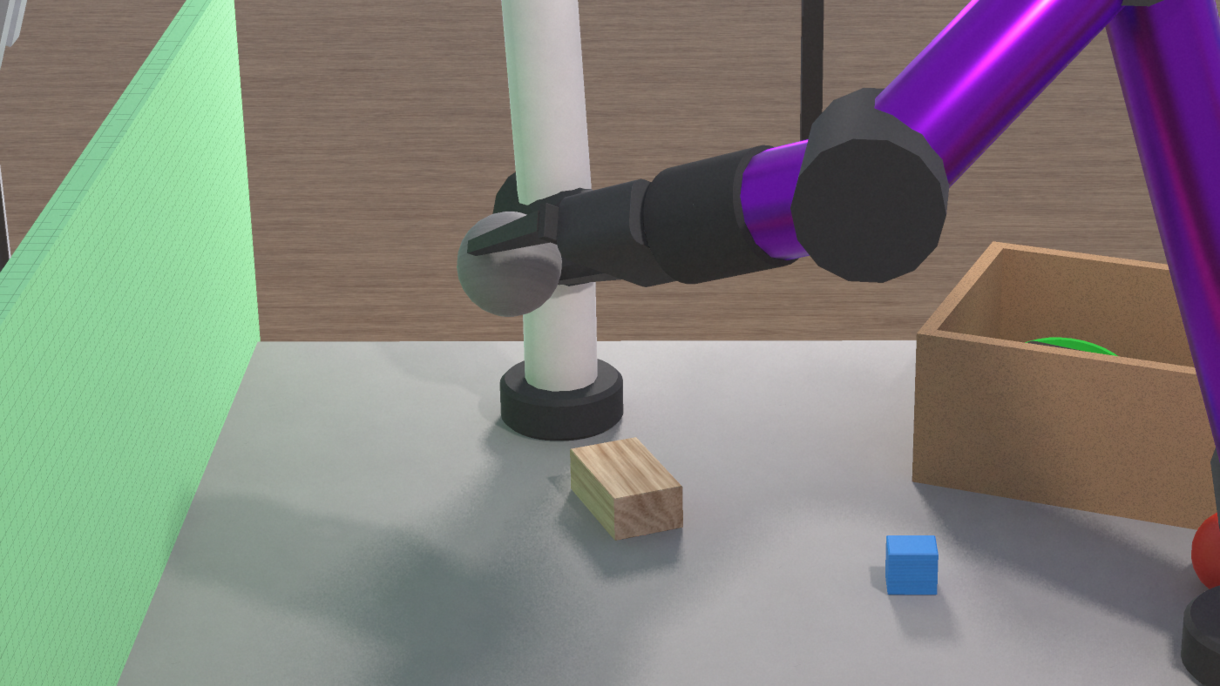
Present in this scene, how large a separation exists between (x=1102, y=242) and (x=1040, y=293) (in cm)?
286.4

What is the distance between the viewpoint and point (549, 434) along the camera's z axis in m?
2.01

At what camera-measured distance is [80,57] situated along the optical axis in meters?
6.07

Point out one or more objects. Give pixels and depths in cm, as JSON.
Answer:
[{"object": "ball", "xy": [508, 272], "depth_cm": 162.2}]

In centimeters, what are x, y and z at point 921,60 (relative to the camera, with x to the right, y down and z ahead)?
(17.4, -15.8, 145.7)

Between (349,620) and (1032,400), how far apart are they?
0.51m

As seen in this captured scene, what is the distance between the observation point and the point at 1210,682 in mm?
1650

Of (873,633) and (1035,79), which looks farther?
(873,633)

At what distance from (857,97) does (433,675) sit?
489mm

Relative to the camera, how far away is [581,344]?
200.7 cm

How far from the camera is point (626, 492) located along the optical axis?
1856 mm

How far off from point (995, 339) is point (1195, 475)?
170 millimetres

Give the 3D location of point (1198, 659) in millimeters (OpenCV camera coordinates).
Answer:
(374, 201, 1656)

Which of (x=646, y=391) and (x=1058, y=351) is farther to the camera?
(x=646, y=391)

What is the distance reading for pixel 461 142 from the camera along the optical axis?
17.875 ft

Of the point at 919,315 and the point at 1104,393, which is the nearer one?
the point at 1104,393

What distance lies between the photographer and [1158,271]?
6.563 feet

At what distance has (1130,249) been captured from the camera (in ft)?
15.79
